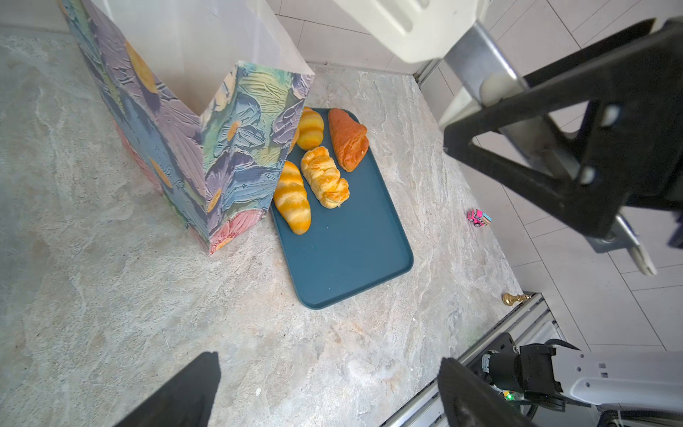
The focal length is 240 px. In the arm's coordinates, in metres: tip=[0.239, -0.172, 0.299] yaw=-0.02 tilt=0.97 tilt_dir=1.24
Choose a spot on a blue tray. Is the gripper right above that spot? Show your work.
Blue tray: pixel (352, 251)
Where the gripper would land: (242, 352)
Offset right in the image ≈ 0.178 m
Offset up in the image ≈ 0.160 m
Image right, in the arm's axes = (cos(yaw), sin(yaw)) = (cos(-0.02), sin(-0.02)) = (1.000, -0.020)
Image up, in the arm's axes = (-sin(yaw), cos(yaw)) = (0.020, 1.000)
Move = offset right × image right + offset up × image up = 0.178 × (1.000, -0.020) + 0.160 × (0.020, 1.000) = (0.181, 0.156) m
Target = tip + move = (0.239, -0.172) + (0.181, 0.156) = (0.420, -0.016) m
Distance to move = √(0.181² + 0.156²) = 0.239 m
Lined up (within 0.02 m)? 0.239 ≥ 0.02, so no
